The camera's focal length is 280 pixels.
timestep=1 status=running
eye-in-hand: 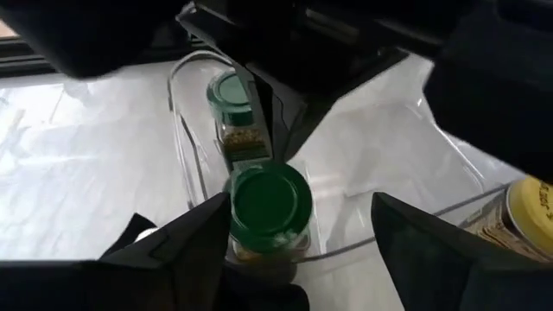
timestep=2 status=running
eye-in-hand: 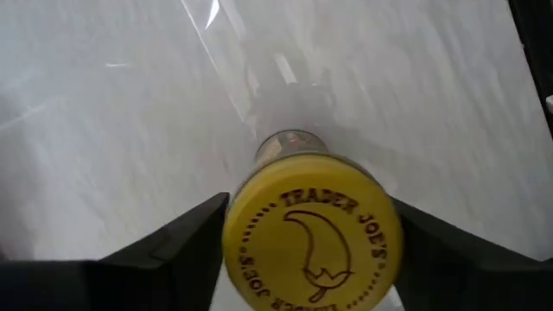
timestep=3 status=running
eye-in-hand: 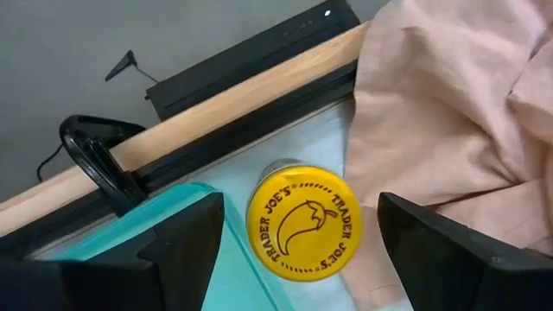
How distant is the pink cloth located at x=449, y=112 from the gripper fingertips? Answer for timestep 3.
15.2 cm
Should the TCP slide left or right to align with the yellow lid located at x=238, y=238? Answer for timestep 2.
Left
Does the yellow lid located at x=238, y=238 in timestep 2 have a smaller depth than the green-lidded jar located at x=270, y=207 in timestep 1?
Yes
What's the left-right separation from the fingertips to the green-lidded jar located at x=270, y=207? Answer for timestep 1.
Left 1.4 cm
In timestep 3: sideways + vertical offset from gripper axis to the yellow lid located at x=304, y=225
Left 0.0 cm and down 0.7 cm
